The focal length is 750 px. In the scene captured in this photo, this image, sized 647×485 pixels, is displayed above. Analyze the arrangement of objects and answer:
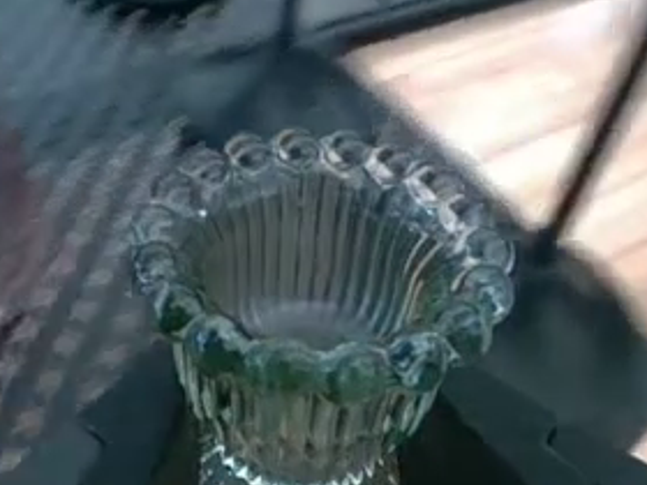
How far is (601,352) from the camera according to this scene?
19.3 cm

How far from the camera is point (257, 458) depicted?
88mm

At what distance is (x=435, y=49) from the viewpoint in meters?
0.558

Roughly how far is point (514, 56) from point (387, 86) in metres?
0.112

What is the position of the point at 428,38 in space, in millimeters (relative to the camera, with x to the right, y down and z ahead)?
(76, -152, 566)

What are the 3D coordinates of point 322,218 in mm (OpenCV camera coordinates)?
(0, -3, 100)

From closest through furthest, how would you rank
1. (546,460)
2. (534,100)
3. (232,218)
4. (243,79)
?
(546,460), (232,218), (243,79), (534,100)

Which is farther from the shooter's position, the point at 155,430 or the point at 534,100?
the point at 534,100

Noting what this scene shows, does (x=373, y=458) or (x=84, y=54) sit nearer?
(x=373, y=458)

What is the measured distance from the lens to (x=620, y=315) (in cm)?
20.4

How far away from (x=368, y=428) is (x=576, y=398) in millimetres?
118

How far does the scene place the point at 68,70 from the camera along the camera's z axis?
25.9 centimetres

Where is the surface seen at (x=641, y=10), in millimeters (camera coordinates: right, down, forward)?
(257, -191, 645)

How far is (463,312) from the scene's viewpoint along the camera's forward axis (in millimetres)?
83

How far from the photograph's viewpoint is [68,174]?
0.224m

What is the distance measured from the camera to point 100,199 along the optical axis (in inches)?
8.61

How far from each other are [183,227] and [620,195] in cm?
43.4

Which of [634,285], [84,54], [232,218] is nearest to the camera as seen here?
[232,218]

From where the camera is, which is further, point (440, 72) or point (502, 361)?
point (440, 72)

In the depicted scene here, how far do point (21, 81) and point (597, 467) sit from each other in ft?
0.774

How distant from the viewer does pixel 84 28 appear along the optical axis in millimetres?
277

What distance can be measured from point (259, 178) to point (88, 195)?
0.138 m
